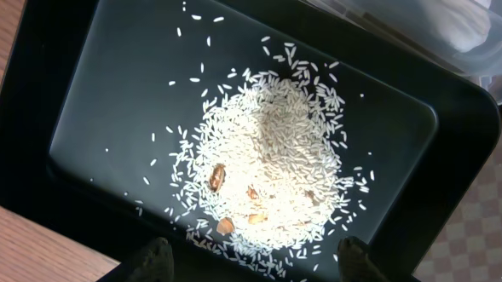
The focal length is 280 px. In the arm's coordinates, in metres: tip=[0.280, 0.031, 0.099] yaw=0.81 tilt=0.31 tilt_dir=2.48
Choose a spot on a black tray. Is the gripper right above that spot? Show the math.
Black tray: pixel (422, 122)
Where the gripper would land: (256, 180)
Offset right in the image ≈ 0.116 m
Offset up in the image ≈ 0.042 m
Image right, in the arm's axes = (cos(yaw), sin(yaw)) = (cos(0.81), sin(0.81)) = (0.689, 0.724)
Image up, in the arm's axes = (-sin(yaw), cos(yaw)) = (-0.724, 0.689)
Move = offset right × image right + offset up × image up = 0.116 × (0.689, 0.724) + 0.042 × (-0.724, 0.689) = (0.050, 0.113) m
Goal = tip + move = (0.280, 0.031) + (0.050, 0.113) = (0.330, 0.144) m
Length of the move = √(0.050² + 0.113²) = 0.124 m
Lined up (within 0.02 m)? 0.124 ≥ 0.02, so no
